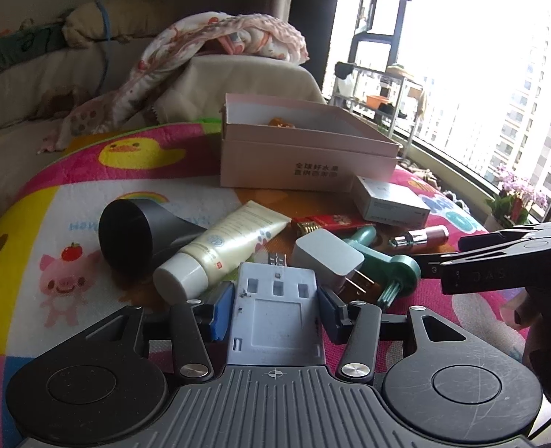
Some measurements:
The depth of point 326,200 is 29.1 cm.
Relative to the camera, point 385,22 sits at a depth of 215.6 cm.
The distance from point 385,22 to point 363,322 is 321.4 cm.
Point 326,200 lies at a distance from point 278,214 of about 7.4 cm.
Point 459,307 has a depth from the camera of 18.2 cm.
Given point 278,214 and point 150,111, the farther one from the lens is point 150,111.
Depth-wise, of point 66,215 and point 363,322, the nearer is point 363,322.
